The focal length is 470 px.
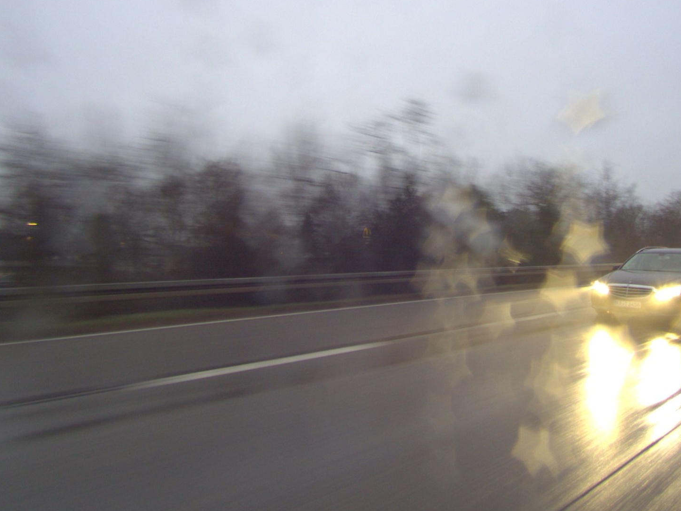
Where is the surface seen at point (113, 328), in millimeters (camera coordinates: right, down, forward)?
(-3872, 1190, 8361)

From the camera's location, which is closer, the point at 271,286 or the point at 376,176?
the point at 271,286

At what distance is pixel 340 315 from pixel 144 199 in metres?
6.27

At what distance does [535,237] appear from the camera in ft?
70.4

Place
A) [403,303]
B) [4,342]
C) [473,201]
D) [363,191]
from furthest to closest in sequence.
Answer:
[473,201] → [363,191] → [403,303] → [4,342]

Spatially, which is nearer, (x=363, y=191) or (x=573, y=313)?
(x=573, y=313)

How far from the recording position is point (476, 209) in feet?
70.4

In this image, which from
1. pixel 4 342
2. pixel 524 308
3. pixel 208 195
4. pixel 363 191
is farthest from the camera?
pixel 363 191

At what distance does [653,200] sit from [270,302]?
32.3m

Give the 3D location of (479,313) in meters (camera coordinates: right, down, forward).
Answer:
(2.99, 1.20, 9.94)

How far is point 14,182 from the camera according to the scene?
11325mm

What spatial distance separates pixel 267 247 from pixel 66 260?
466 centimetres

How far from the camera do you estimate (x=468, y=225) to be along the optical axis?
2073cm

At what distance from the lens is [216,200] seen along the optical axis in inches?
545

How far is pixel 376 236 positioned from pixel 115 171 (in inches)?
369

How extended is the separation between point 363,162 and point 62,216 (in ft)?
33.3

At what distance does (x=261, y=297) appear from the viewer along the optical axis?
1284 cm

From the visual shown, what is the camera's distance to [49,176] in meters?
11.7

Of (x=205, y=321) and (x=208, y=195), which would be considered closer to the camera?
(x=205, y=321)

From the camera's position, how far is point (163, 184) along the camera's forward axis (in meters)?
12.4

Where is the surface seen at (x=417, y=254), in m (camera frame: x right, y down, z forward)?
(3.04, -0.03, 18.25)

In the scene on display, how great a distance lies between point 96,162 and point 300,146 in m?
6.43

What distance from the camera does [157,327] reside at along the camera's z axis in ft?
27.9
